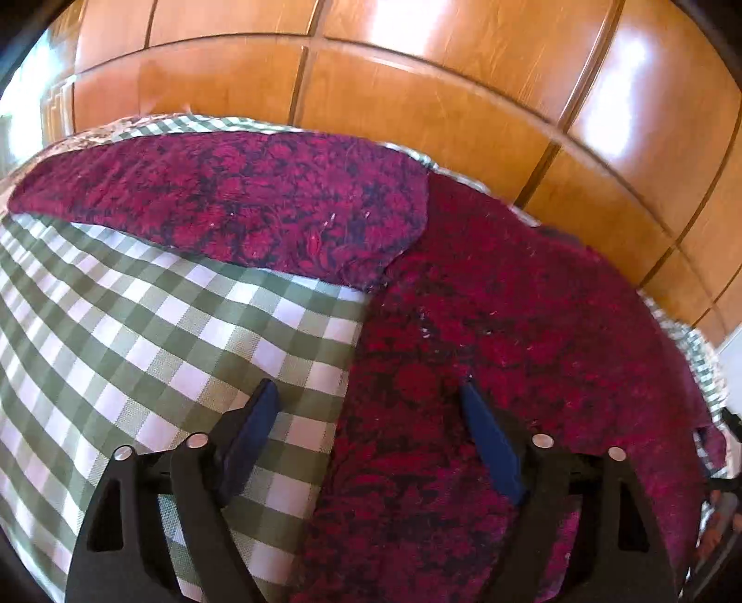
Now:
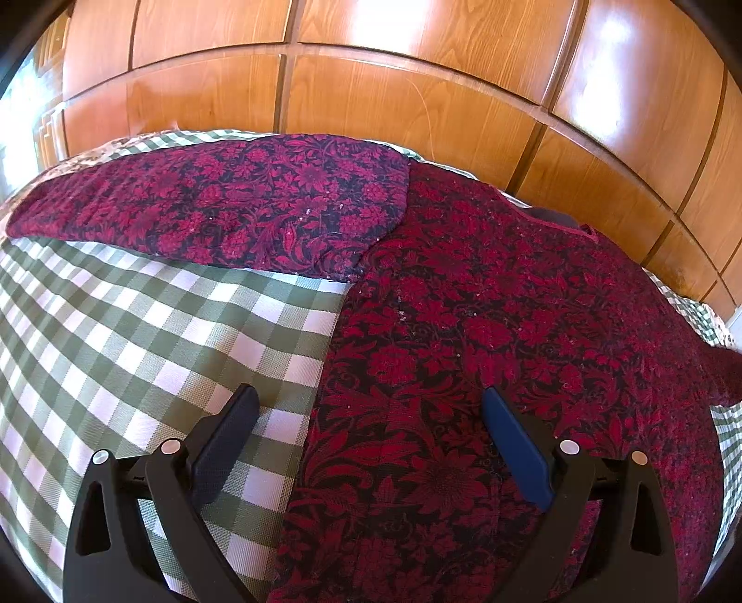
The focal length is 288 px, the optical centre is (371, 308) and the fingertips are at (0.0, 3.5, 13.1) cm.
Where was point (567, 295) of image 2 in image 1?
[573, 317]
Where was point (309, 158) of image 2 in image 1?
[332, 160]
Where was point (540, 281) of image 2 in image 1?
[549, 303]
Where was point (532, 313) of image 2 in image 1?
[541, 335]
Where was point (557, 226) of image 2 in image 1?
[563, 246]
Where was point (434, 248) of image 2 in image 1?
[454, 265]
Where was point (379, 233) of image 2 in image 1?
[402, 245]
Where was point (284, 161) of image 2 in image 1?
[307, 160]
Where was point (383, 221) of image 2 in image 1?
[406, 233]
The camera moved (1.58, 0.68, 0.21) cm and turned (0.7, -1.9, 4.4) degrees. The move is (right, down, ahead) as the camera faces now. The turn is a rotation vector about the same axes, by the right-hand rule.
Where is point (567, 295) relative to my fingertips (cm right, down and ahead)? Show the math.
In image 1: (573, 317)
Lens distortion: too large to triangulate
Depth by eye ≈ 16.8 cm
Right of the camera ≈ 13.8 cm
Down from the camera ≈ -0.9 cm
Offset = (right, down, depth) - fingertips = (13.8, -0.9, 16.8) - (0.0, 3.5, 13.1) = (13.8, -4.4, 3.7) cm
Between the fingers? no
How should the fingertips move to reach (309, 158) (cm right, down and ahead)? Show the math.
In image 1: (332, 160)
Lens distortion: too large to triangulate
Depth by eye ≈ 19.8 cm
Right of the camera ≈ -4.8 cm
Down from the camera ≈ -11.7 cm
Offset = (right, down, depth) - fingertips = (-4.8, -11.7, 19.8) - (0.0, 3.5, 13.1) = (-4.8, -15.2, 6.7) cm
Between the fingers? no
